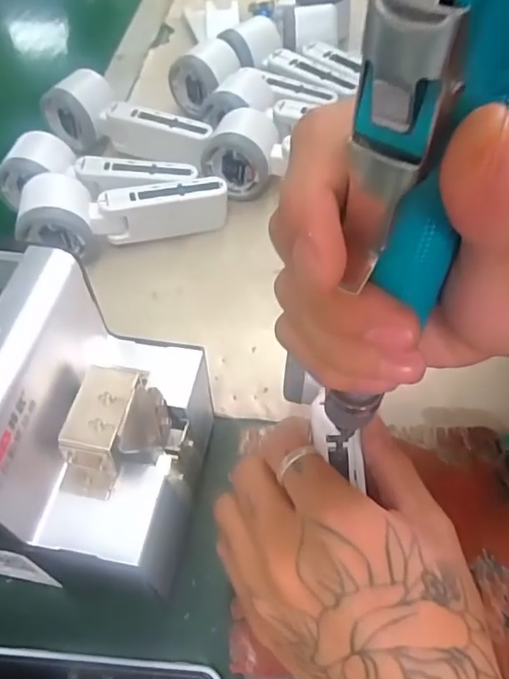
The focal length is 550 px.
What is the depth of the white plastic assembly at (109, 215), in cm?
45.0
